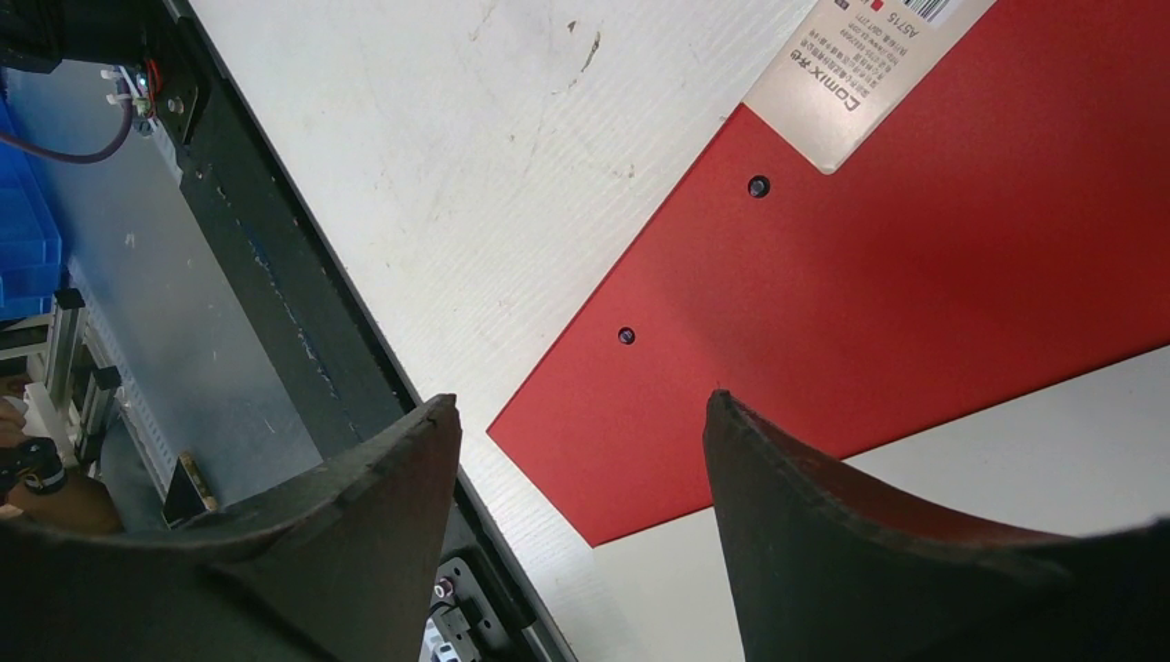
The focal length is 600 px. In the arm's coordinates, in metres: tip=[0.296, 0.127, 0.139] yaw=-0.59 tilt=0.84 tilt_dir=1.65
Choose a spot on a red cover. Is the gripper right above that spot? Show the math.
Red cover: at (898, 264)
Spot straight below the gripper: (742, 323)
Error right in the picture ≈ 0.054 m
Error up in the picture ≈ 0.028 m
Picture right, in the arm's axes = (cos(yaw), sin(yaw)) = (cos(-0.59), sin(-0.59)) = (0.831, -0.556)
Picture up, in the arm's axes = (-sin(yaw), cos(yaw)) = (0.556, 0.831)
Move = error right · picture right + error up · picture up = 0.054 · (0.831, -0.556) + 0.028 · (0.556, 0.831) = (0.060, -0.007) m
New position = tip + move = (0.296, 0.127) + (0.060, -0.007) = (0.356, 0.120) m
Distance to move = √(0.060² + (-0.007)²) = 0.060 m
Lined up (within 0.02 m)? 0.060 ≥ 0.02, so no
